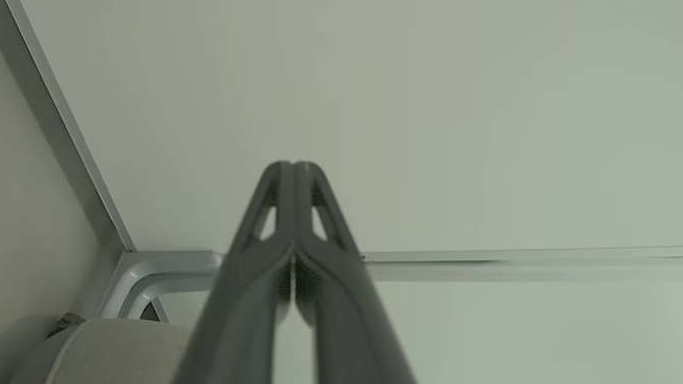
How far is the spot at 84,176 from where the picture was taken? approx. 84.5 centimetres
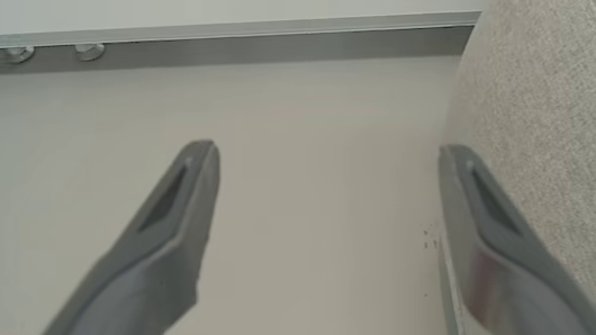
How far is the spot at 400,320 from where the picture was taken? approx. 48.3 centimetres
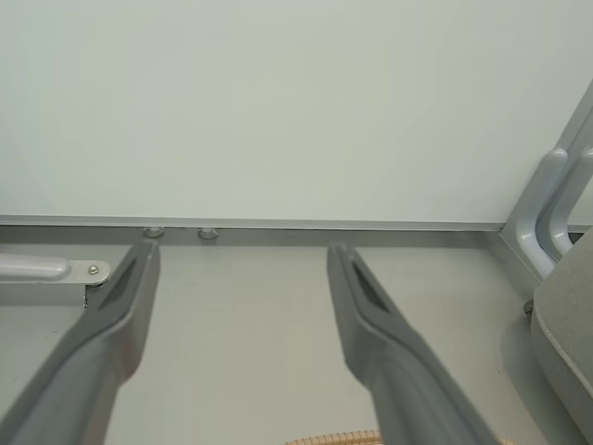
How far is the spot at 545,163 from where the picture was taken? approx. 75.5 centimetres
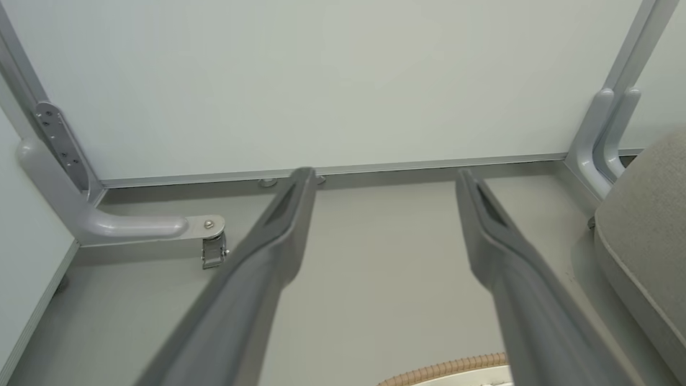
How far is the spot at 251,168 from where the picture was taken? approx. 66.4 centimetres
